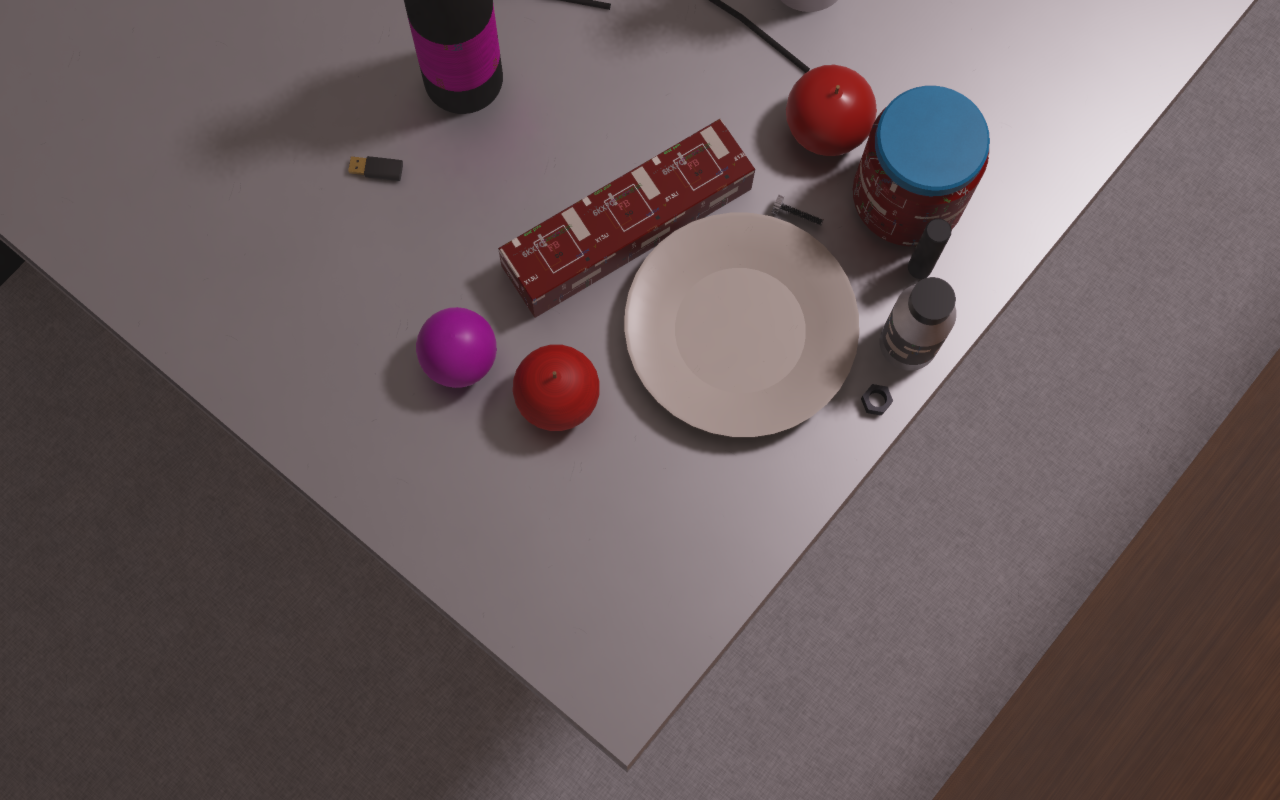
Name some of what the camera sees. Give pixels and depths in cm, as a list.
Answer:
- nut (878, 390): 127.1 cm
- bolt (794, 211): 130.3 cm

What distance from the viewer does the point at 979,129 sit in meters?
1.212

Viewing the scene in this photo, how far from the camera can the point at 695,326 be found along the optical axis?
128.5 centimetres

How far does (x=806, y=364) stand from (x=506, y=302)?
8.74 inches

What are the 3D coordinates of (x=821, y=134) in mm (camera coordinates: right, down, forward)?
(131, -191, 1277)

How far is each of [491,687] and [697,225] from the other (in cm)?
97.9

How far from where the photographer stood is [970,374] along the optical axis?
2226 millimetres

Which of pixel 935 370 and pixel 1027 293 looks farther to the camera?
pixel 1027 293

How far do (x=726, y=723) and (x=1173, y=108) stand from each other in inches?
39.11

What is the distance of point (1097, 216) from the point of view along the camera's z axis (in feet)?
7.488

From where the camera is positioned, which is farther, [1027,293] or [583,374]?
[1027,293]

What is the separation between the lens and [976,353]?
2.233 m

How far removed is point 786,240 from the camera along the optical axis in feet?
4.229

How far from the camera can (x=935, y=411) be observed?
7.260ft

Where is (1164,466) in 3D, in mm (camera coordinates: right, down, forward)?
(650, 82, 2199)

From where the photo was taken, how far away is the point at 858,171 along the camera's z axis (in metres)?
1.281

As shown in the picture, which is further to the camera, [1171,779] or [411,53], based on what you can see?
[411,53]

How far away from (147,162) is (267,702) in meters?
0.961
